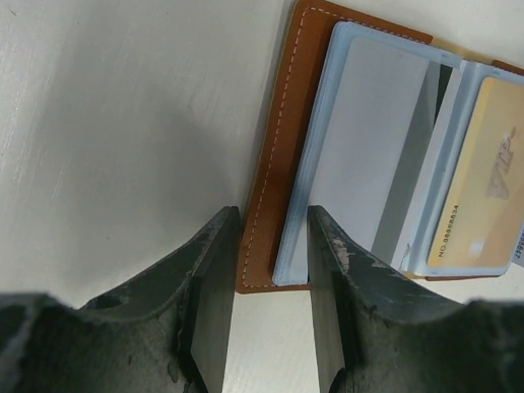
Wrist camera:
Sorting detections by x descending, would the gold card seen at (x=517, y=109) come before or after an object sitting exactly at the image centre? before
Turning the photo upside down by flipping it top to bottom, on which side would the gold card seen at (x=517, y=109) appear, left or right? right
